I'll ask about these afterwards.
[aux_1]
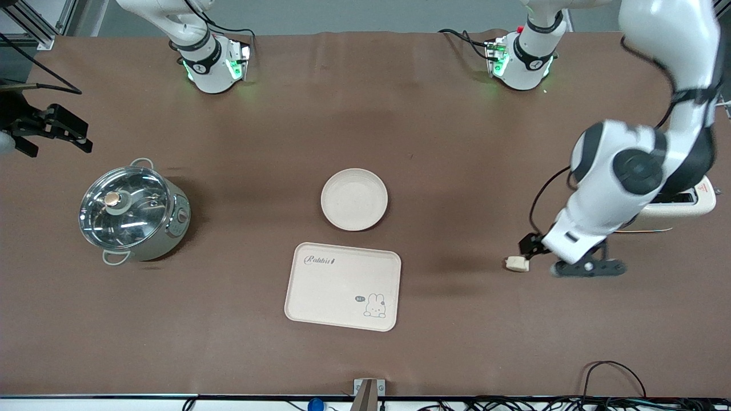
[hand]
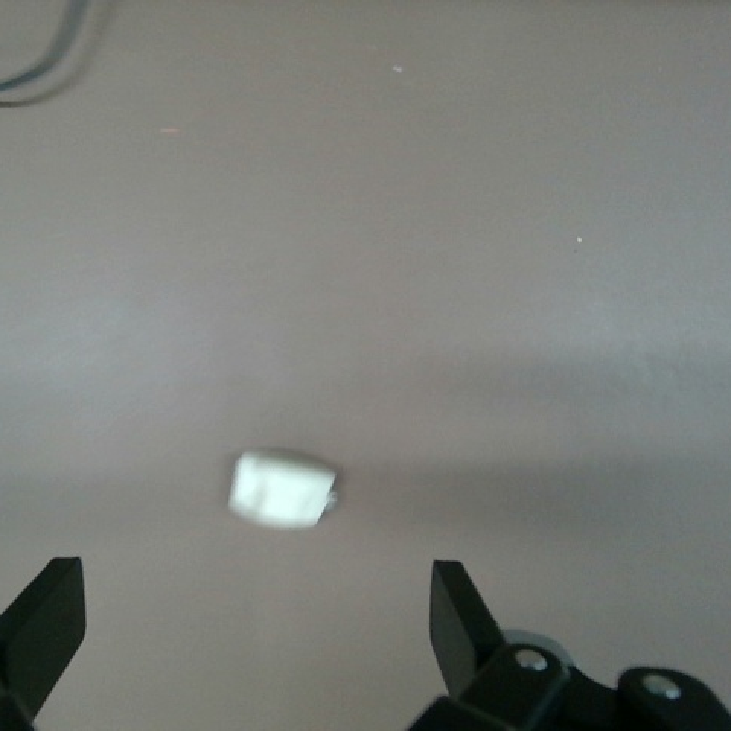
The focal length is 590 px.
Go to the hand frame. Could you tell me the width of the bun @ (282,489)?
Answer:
Approx. 6.8 centimetres.
